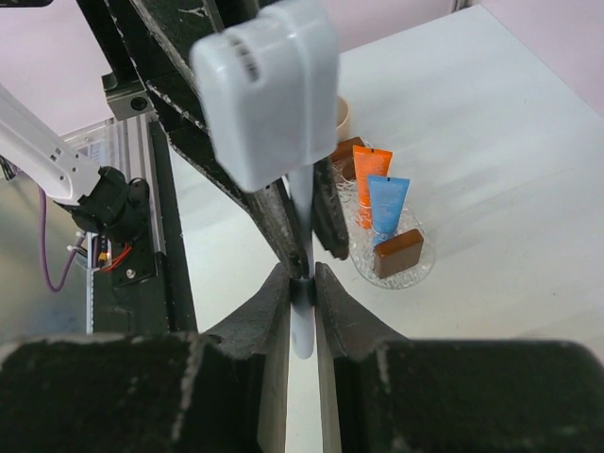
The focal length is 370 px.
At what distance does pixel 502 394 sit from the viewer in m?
0.03

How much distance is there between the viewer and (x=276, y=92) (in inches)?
2.57

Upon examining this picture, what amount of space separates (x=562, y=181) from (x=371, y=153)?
0.33 meters

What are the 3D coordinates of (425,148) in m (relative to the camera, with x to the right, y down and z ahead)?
(0.197, -0.133, 0.611)

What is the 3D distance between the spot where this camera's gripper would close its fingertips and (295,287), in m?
0.02

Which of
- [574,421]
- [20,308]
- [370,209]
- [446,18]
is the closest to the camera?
[574,421]

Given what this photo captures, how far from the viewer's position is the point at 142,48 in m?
0.12

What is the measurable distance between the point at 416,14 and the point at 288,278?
0.84 m

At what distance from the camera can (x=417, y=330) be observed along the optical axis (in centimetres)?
47.6

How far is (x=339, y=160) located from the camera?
54.1cm

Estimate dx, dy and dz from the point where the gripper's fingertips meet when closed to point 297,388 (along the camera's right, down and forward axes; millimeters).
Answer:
(-10, 186, 318)

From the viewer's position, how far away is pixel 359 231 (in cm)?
55.2

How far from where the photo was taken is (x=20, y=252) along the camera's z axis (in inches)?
25.83

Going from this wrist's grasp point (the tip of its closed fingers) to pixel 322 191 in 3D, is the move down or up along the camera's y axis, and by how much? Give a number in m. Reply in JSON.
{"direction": "up", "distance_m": 0.027}

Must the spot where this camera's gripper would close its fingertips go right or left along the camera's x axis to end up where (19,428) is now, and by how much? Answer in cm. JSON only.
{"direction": "left", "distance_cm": 2.2}

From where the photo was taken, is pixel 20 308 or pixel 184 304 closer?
pixel 184 304

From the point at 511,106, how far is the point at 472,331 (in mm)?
398

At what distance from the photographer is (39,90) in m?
0.70

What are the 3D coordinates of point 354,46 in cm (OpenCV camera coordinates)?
(10.5, -39.6, 79.9)

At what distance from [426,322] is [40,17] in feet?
2.53

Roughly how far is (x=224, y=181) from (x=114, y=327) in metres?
0.52

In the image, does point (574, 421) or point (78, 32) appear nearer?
point (574, 421)

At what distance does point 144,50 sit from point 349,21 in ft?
2.44

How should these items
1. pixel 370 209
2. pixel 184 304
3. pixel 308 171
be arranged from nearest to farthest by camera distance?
pixel 308 171
pixel 370 209
pixel 184 304

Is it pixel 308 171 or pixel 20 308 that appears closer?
pixel 308 171

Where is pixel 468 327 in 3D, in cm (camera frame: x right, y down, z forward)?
(20.6, 12.6, 46.6)

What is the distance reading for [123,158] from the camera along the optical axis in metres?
0.72
